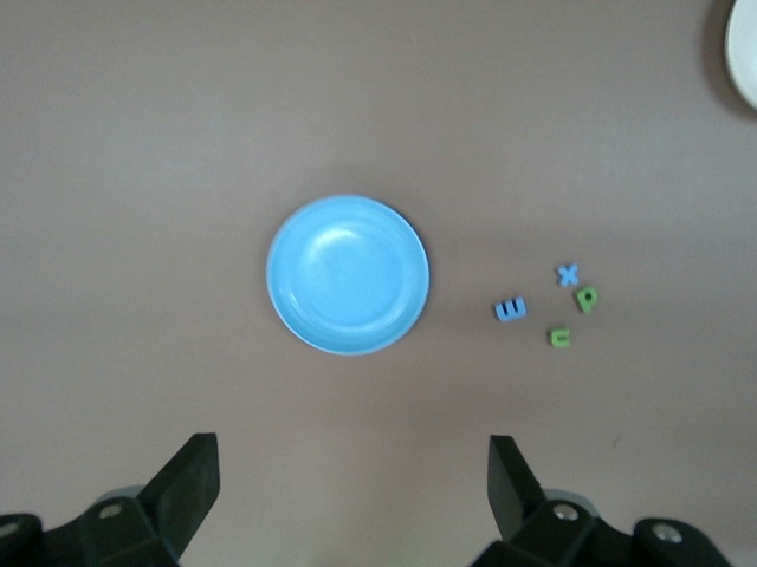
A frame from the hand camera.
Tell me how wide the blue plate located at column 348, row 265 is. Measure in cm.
about 20.0 centimeters
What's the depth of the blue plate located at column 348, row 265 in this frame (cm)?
about 58.8 centimeters
